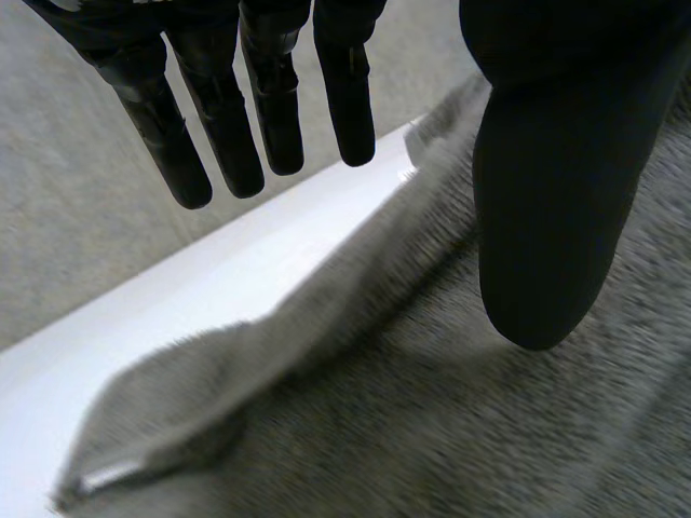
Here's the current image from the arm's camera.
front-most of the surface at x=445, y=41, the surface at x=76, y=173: the surface at x=76, y=173
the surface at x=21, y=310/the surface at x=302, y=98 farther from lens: the surface at x=302, y=98
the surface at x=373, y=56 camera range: 77.4 cm
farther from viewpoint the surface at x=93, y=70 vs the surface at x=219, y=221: the surface at x=219, y=221
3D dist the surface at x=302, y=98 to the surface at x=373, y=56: 17.7 cm
